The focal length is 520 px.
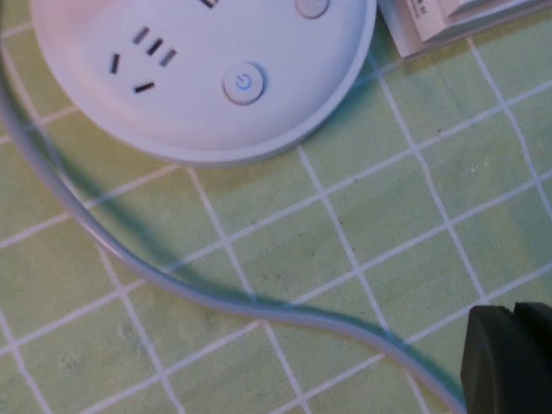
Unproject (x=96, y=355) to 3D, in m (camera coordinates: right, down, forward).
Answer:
(-0.075, 0.063, 0.225)

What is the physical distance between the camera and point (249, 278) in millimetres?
231

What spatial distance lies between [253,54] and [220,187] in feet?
0.194

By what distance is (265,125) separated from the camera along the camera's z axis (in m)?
0.206

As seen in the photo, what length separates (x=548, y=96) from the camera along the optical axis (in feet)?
0.797

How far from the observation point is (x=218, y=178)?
0.758 ft

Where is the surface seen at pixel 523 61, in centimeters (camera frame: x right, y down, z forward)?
(11.8, -7.0, 24.3)

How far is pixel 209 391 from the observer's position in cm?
22.8

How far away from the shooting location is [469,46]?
241mm

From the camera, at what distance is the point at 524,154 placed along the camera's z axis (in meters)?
0.241

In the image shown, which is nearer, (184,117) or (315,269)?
(184,117)

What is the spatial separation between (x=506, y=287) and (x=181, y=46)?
0.587 ft

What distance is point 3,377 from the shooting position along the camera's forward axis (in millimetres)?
222

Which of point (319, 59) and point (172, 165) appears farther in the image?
point (172, 165)

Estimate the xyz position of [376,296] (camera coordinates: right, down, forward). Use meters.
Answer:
(0.046, 0.041, 0.234)

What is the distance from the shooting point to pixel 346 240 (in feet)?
0.768

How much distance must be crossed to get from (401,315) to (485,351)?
0.454 feet

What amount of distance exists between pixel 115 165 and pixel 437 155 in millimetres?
144

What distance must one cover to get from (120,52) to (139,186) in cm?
5.6

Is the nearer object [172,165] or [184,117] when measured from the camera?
[184,117]
